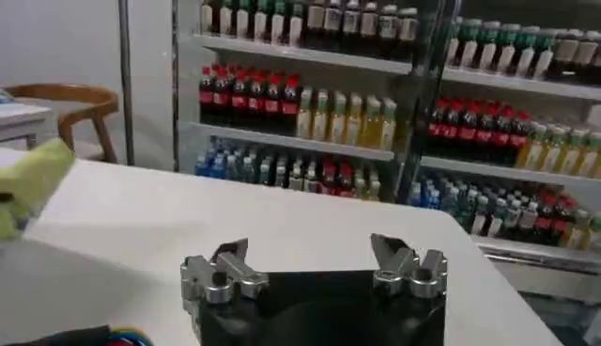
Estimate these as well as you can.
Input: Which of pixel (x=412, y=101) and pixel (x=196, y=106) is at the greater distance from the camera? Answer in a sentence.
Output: It's pixel (x=196, y=106).
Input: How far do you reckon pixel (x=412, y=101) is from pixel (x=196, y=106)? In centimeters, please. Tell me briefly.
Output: roughly 91.7 centimetres
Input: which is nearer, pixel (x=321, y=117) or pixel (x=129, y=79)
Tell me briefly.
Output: Going with pixel (x=321, y=117).
